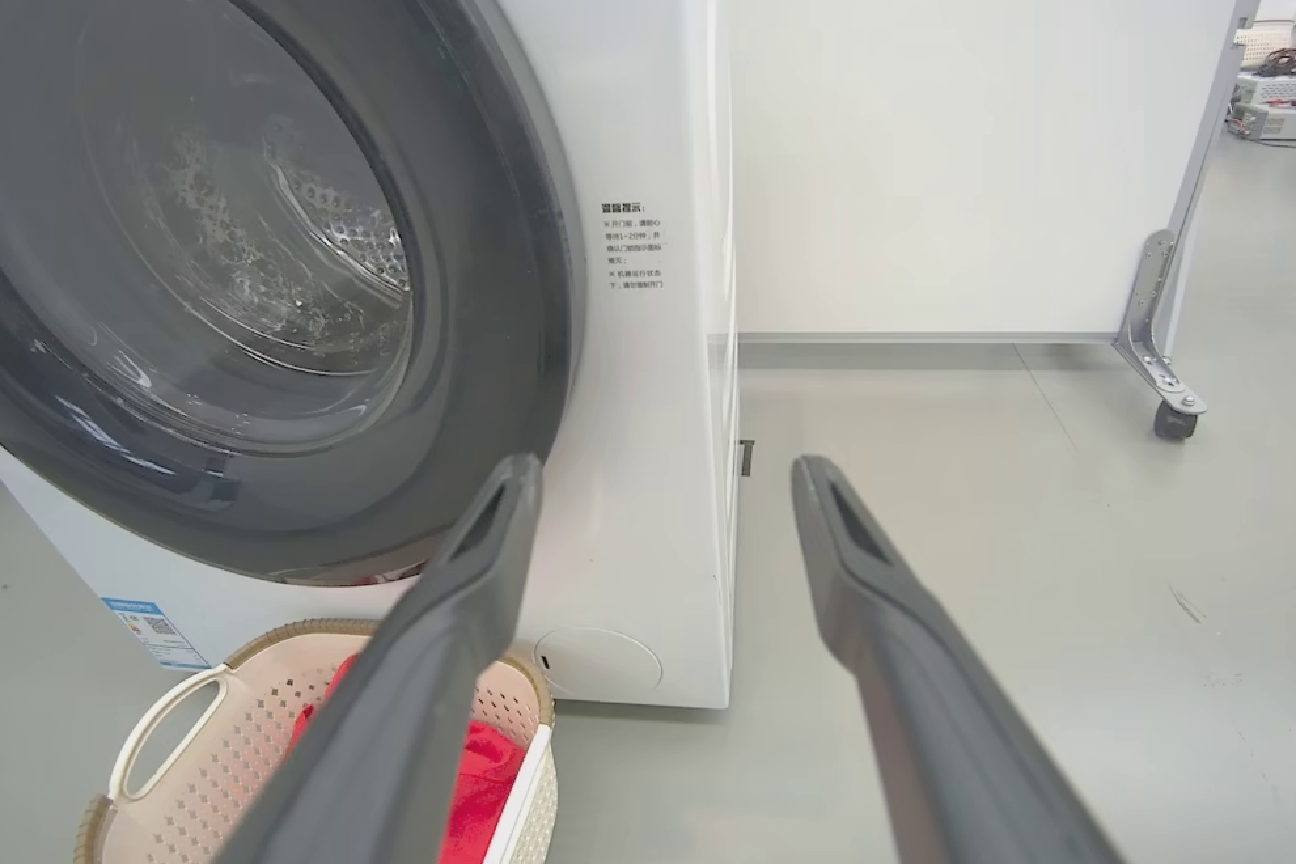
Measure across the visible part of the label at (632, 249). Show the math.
Real size ≈ 4.5 cm
Edges: (632, 202), (632, 292)
Size in pixels = 292 - 202 = 90 px
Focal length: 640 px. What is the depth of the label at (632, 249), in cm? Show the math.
Distance = focal length · real size / size in pixels = 640 · 4.5 / 90 = 32.0 cm
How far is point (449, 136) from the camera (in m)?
0.281
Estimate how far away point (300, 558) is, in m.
0.440
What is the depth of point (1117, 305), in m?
0.915
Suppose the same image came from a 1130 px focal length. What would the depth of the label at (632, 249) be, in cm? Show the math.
Distance = focal length · real size / size in pixels = 1130 · 4.5 / 90 = 56.5 cm
